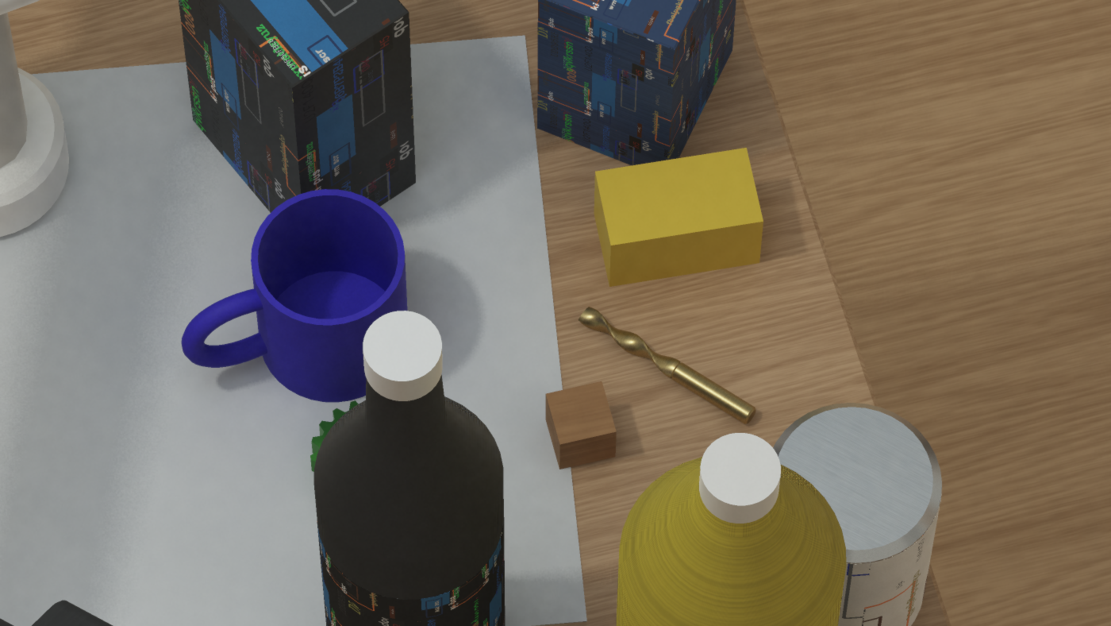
Estimate how far from the lens the mug near (312,295) is. Reply in plain English.
Answer:
Estimated at 2.21 m.
Tell me how far into the scene the bottle near (409,495) sits, measured from the camera. Reply in plain English.
Answer:
It's 1.93 m away.
Nearer to camera: pixel (1085,492), or pixel (336,512)? Reply in plain English.
Answer:
Pixel (336,512) is nearer.
What's the depth of the can near (872,504) in this frame? Reply in plain English.
Answer:
2.05 m from the camera.
Could you tell me how far apart the block near (580,425) and the can near (872,504) really are? Reply in plain English.
Answer:
Best guess: 0.17 m.
What's the distance between the bottle near (409,495) and the mug near (312,295)? Reply in plain English.
Answer:
0.30 m or so.
